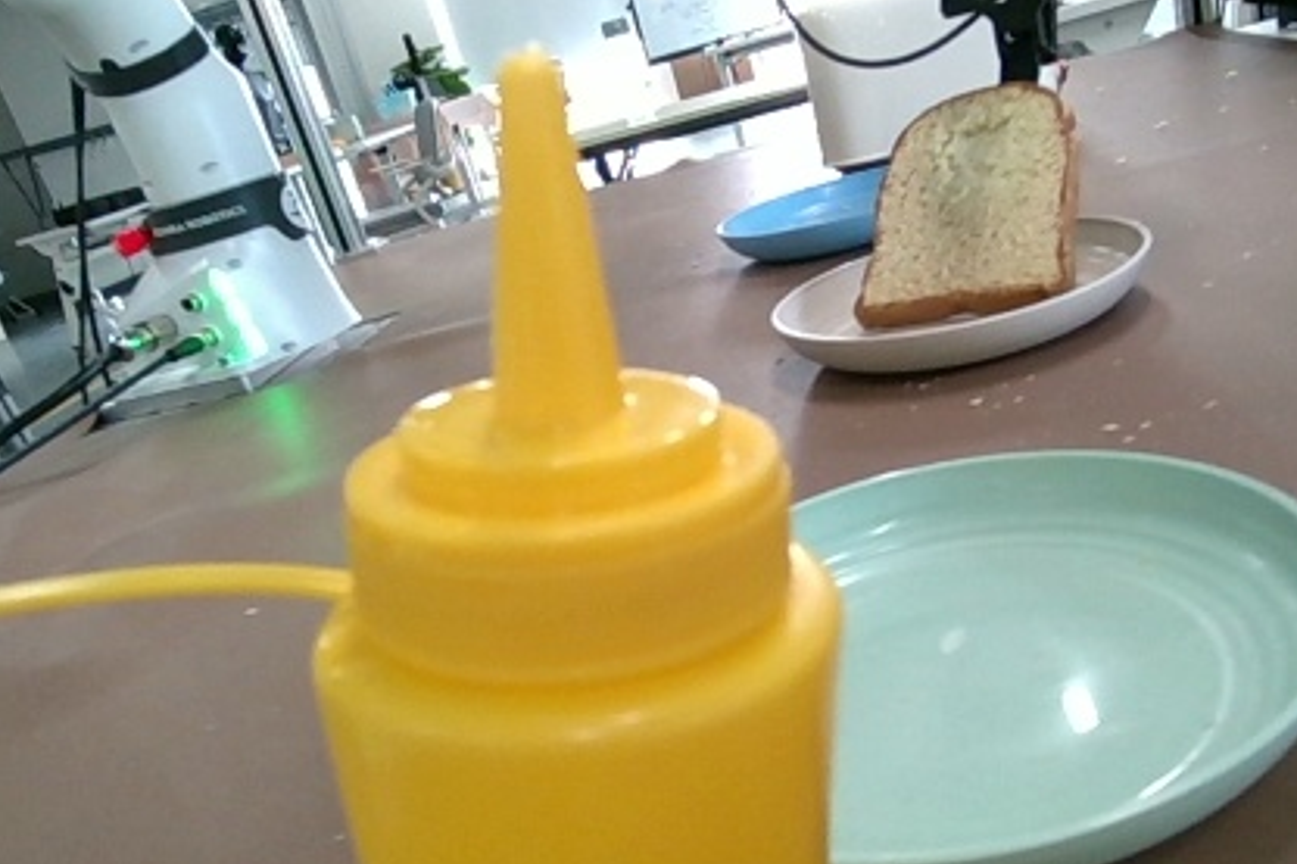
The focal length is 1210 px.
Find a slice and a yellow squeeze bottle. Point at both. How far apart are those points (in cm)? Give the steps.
Slice: at (977, 207), depth ~ 64.0 cm
Yellow squeeze bottle: at (575, 659), depth ~ 8.5 cm
Difference across the image ~ 22.9 cm
Depth difference = 64.0 - 8.5 = 55.5 cm
Straight-line distance = sqrt(difference across the image**2 + depth difference**2) = sqrt(22.9**2 + 55.5**2) = 60.0 cm
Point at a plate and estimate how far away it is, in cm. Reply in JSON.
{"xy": [1095, 637], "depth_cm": 32.6}
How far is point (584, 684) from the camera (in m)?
0.086
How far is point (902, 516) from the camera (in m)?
0.404
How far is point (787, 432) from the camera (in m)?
0.558
